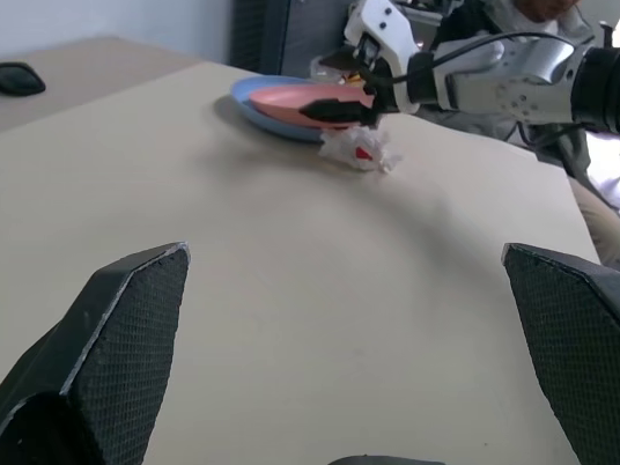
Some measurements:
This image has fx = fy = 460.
How far from the point at [539, 345] is the point at [576, 403] in cm?
1.4
Range to the point at [576, 403] in cm?
7.6
Is the point at [377, 450] less than 30 centimetres away from where the picture was taken? (Y/N)
Y
Quick one: depth of the point at [570, 60] in cm?
35.6
What's the z-distance of the point at [390, 30] from the camera in cm?
40.9
What distance is the point at [428, 346] from the camera at in cm?
29.9
the depth at the point at [539, 345] in cm?
8.8
How far are the point at [390, 30] and the point at [596, 75] from each other in cm?
17.2
